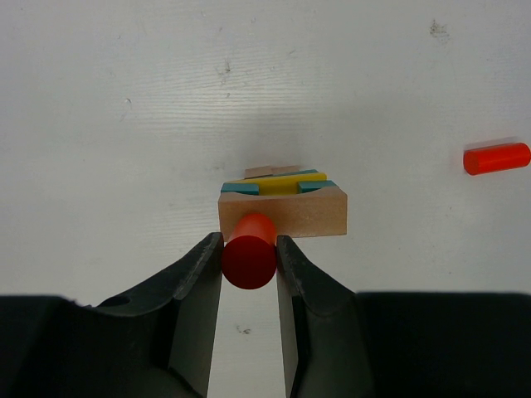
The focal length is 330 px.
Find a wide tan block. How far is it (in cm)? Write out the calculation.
Location: (316, 213)
Opposite edges: (219, 217), (346, 210)
Span in pixels = sqrt((346 - 219)^2 + (217 - 210)^2) = 127 px
Physical span ≈ 7.2 cm
Distance = focal length * physical span / span in pixels = 330 * 7.2 / 127 = 18.7 cm
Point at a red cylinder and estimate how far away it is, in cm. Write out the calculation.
Location: (499, 157)
Opposite edges: (495, 146), (499, 170)
Span in pixels = sqrt((499 - 495)^2 + (170 - 146)^2) = 24 px
Physical span ≈ 2.3 cm
Distance = focal length * physical span / span in pixels = 330 * 2.3 / 24 = 31.6 cm
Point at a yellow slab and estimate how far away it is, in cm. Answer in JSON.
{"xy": [283, 184], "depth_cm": 23.0}
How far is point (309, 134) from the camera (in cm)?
30.9
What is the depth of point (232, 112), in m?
0.30
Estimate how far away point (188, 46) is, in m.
0.29
